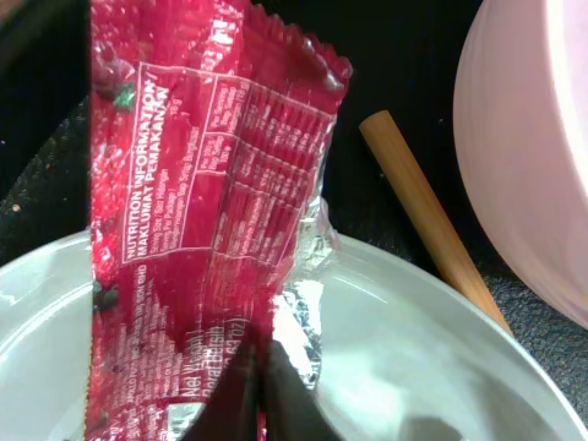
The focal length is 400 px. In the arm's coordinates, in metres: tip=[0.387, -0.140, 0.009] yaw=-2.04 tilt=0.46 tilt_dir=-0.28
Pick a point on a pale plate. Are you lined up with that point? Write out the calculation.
Pale plate: pixel (424, 355)
Going straight down, the gripper lands at: (260, 362)
Error right in the image ≈ 0.041 m
Error up in the image ≈ -0.002 m
Image right, in the arm's axes = (cos(yaw), sin(yaw)) = (cos(-2.04), sin(-2.04)) = (-0.452, -0.892)
Image up, in the arm's axes = (-sin(yaw), cos(yaw)) = (0.892, -0.452)
Move = error right × image right + error up × image up = 0.041 × (-0.452, -0.892) + (-0.002) × (0.892, -0.452) = (-0.020, -0.036) m
Goal = tip + move = (0.387, -0.140) + (-0.020, -0.036) = (0.367, -0.176) m
Length of the move = √((-0.020)² + (-0.036)²) = 0.041 m
Lined up (within 0.02 m)? 0.041 ≥ 0.02, so no
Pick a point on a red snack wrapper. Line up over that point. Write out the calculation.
Red snack wrapper: pixel (202, 184)
Going straight down, the gripper lands at: (260, 362)
Error right in the image ≈ -0.009 m
Error up in the image ≈ 0.040 m
Image right, in the arm's axes = (cos(yaw), sin(yaw)) = (cos(-2.04), sin(-2.04)) = (-0.452, -0.892)
Image up, in the arm's axes = (-sin(yaw), cos(yaw)) = (0.892, -0.452)
Move = error right × image right + error up × image up = -0.009 × (-0.452, -0.892) + 0.040 × (0.892, -0.452) = (0.040, -0.010) m
Goal = tip + move = (0.387, -0.140) + (0.040, -0.010) = (0.427, -0.150) m
Length of the move = √(0.040² + (-0.010)²) = 0.041 m
Lined up before the move (within 0.02 m)? 0.041 ≥ 0.02, so no
